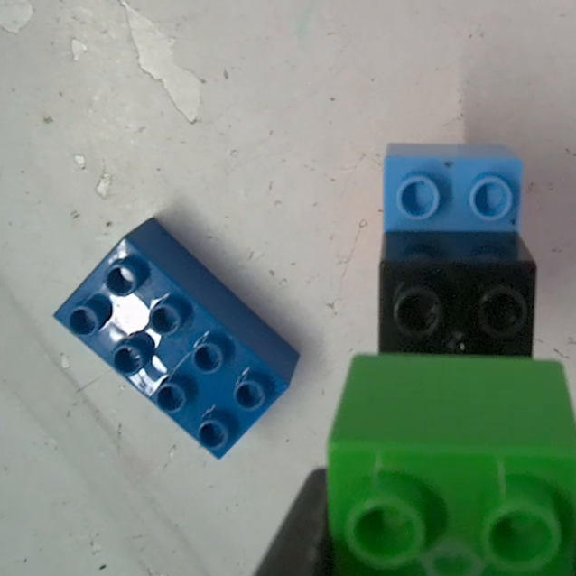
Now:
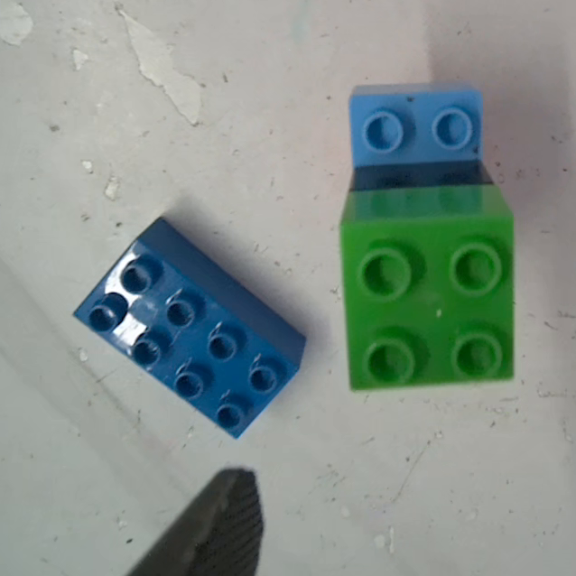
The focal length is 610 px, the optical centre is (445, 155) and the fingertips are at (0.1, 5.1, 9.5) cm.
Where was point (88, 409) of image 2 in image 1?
[67, 420]
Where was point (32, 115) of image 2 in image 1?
[26, 105]
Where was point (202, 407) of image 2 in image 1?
[184, 423]
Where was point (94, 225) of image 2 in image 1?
[83, 223]
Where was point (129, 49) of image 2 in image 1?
[129, 40]
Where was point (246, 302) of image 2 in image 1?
[236, 312]
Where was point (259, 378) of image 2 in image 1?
[245, 394]
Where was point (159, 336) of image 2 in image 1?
[142, 343]
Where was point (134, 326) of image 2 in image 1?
[116, 331]
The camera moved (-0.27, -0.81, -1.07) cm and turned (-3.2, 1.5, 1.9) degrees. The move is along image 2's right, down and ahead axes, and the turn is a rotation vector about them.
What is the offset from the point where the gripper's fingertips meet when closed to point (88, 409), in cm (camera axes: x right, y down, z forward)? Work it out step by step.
Same point in image 1: (67, 420)
Lens distortion: small
Without the rotation = (67, 420) rotated by (3.2, -1.5, -1.9) degrees = (62, 397)
Parallax in x = 62 − 88 = -26 px
Pixels from centre = 62 − 445 = -383 px
Depth = (focal length × move right − pixels from centre × move ahead) / parallax = (610 × (-0.27) − (-383) × (-1.07)) / (-26) = (-164.7 − 409.81) / (-26) = -574.51 / (-26) = 22.1 cm
Right of the camera ≈ -12.9 cm
Down from the camera ≈ 8.6 cm
Offset = (right, down, depth) − fingertips = (-12.9, 8.6, 22.1) − (0.1, 5.1, 9.5) = (-13.0, 3.5, 12.6) cm
Would closing now pinch that exact spot? no
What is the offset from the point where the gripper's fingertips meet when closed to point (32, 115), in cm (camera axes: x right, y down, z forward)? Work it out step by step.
Same point in image 1: (26, 105)
Lens distortion: small
Without the rotation = (26, 105) rotated by (3.2, -1.5, -1.9) degrees = (-2, 84)
Parallax in x = -2 − 32 = -34 px
Pixels from centre = -2 − 445 = -447 px
Depth = (focal length × move right − pixels from centre × move ahead) / parallax = (610 × (-0.27) − (-447) × (-1.07)) / (-34) = (-164.7 − 478.29) / (-34) = -642.99 / (-34) = 18.9 cm
Right of the camera = (x − centre x) × depth / focal length = (32 − 445) × 18.9 / 610 = -12.8 cm
Down from the camera = (y − centre y) × depth / focal length = (115 − 155) × 18.9 / 610 = -1.2 cm
Offset = (right, down, depth) − fingertips = (-12.8, -1.2, 18.9) − (0.1, 5.1, 9.5) = (-12.9, -6.3, 9.4) cm
Would closing now pinch that exact spot? no
